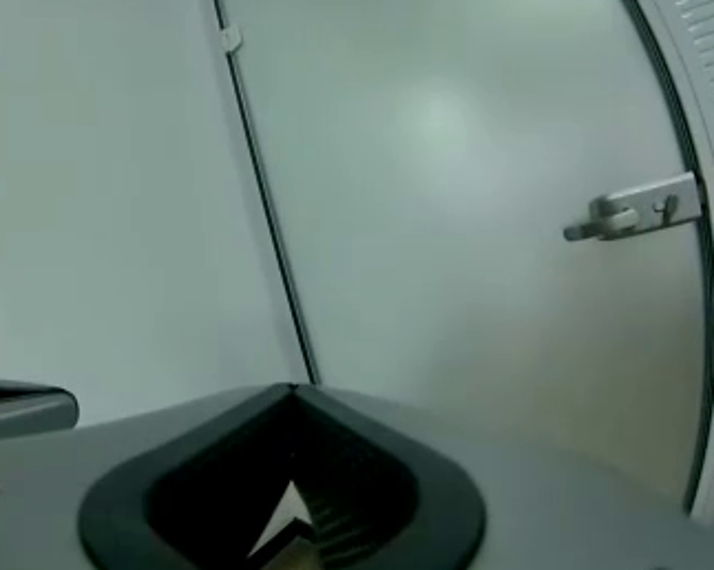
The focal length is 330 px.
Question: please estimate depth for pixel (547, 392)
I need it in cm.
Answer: Looks like 59.7 centimetres.

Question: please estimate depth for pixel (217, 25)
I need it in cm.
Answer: Looks like 75.3 centimetres.

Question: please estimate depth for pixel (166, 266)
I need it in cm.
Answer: Looks like 83.9 centimetres.

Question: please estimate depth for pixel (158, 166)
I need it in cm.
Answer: Looks like 82.2 centimetres.

